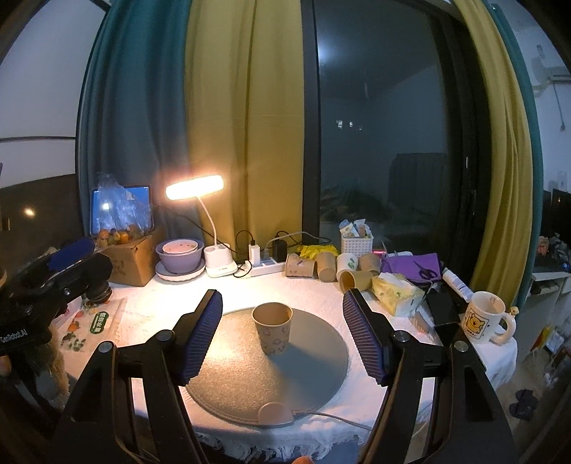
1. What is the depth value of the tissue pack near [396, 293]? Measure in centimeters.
The tissue pack near [396, 293] sits about 44.6 cm away.
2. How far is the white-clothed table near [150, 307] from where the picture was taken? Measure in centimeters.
Looks like 46.7 cm.
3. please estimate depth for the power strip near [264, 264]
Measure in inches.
That's 27.7 in.
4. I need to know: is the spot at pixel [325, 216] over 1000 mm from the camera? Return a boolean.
False
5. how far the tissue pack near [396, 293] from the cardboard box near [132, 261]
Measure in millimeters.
702 mm or so.
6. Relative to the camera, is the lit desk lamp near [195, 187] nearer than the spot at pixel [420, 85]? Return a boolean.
True
